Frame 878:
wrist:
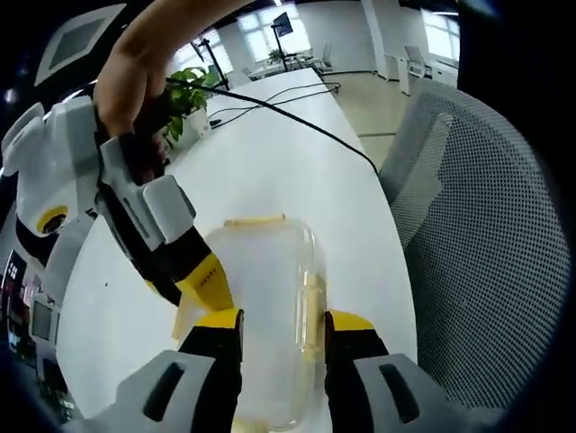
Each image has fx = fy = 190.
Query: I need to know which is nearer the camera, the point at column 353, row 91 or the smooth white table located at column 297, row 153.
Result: From the camera's viewpoint, the closer of the point at column 353, row 91 and the smooth white table located at column 297, row 153 is the smooth white table located at column 297, row 153.
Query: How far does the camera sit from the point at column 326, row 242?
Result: The point at column 326, row 242 is at a depth of 0.22 m.
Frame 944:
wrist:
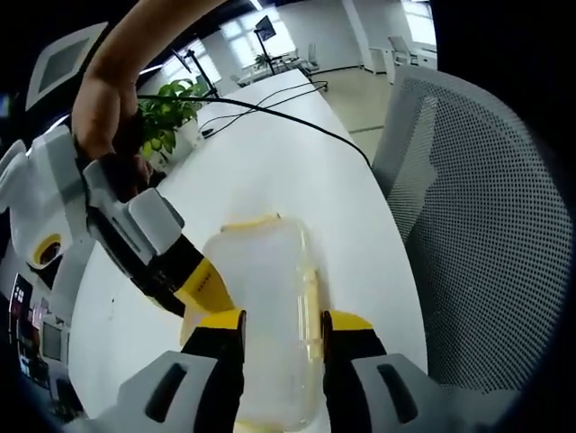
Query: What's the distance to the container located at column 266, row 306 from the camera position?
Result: The container located at column 266, row 306 has a depth from the camera of 0.20 m.
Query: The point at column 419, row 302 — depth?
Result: The point at column 419, row 302 appears at a camera distance of 0.14 m.
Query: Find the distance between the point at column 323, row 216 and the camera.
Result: From the lens, the point at column 323, row 216 is about 0.24 m away.
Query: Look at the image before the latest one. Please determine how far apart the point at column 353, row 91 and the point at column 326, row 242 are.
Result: From the point at column 353, row 91 to the point at column 326, row 242 it is 3.74 m.
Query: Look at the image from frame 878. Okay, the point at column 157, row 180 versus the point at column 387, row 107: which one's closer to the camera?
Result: Of the point at column 157, row 180 and the point at column 387, row 107, nearest the camera position is the point at column 157, row 180.
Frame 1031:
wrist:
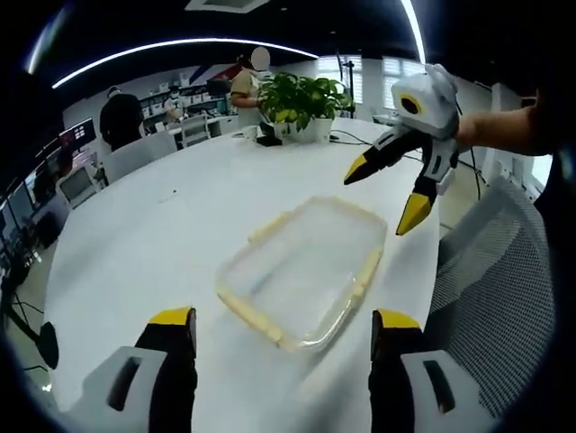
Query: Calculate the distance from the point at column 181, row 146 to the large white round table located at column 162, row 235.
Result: Between the point at column 181, row 146 and the large white round table located at column 162, row 235, the distance is 3.15 m.
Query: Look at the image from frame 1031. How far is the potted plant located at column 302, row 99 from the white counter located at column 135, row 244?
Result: The white counter located at column 135, row 244 lies at a distance from the potted plant located at column 302, row 99 of about 0.71 m.
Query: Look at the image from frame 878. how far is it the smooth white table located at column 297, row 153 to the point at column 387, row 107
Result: The direct distance between the smooth white table located at column 297, row 153 and the point at column 387, row 107 works out to 2.80 m.
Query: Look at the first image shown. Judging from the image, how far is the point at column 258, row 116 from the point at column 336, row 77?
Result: The actual distance between the point at column 258, row 116 and the point at column 336, row 77 is close to 4.63 m.
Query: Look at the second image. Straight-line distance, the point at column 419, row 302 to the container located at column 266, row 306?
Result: The segment joining the point at column 419, row 302 and the container located at column 266, row 306 has a length of 0.16 m.
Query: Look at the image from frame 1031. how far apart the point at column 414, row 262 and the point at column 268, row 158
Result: Taking depth into account, the point at column 414, row 262 and the point at column 268, row 158 are 0.53 m apart.
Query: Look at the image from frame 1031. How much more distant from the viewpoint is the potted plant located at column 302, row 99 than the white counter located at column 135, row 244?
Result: The potted plant located at column 302, row 99 is farther from the camera than the white counter located at column 135, row 244 by 0.34 m.
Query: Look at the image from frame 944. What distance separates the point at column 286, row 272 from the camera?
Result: Along the camera's viewing axis, the point at column 286, row 272 is 0.21 m out.
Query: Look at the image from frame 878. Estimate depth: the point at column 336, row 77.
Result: The depth of the point at column 336, row 77 is 3.58 m.
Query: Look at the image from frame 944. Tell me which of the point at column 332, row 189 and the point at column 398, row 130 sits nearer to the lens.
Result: Between the point at column 398, row 130 and the point at column 332, row 189, the nearer to the camera turns out to be the point at column 398, row 130.
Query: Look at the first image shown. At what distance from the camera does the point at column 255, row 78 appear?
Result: The image puts the point at column 255, row 78 at a depth of 2.39 m.
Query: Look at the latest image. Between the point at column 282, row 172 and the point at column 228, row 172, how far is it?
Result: Measured in 3D, the distance from the point at column 228, row 172 to the point at column 282, row 172 is 0.16 m.
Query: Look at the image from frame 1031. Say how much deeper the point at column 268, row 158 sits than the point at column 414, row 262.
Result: The depth of the point at column 268, row 158 exceeds that of the point at column 414, row 262 by 0.38 m.
